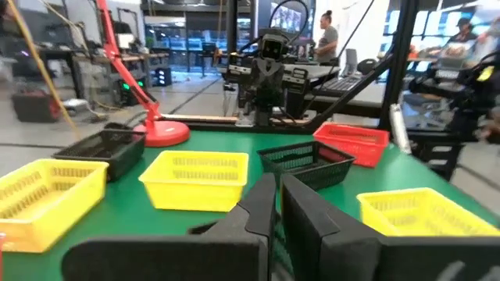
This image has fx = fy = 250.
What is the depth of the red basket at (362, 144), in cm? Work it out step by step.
Physical size ~ 13.3 cm
Opposite edges: (318, 140), (383, 149)
Size in pixels = sqrt((383 - 318)**2 + (149 - 140)**2) = 66 px
Depth = focal length * physical size / size in pixels = 250 * 13.3 / 66 = 50.4 cm
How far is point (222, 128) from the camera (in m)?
0.76
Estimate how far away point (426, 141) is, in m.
0.76
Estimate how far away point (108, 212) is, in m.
0.37
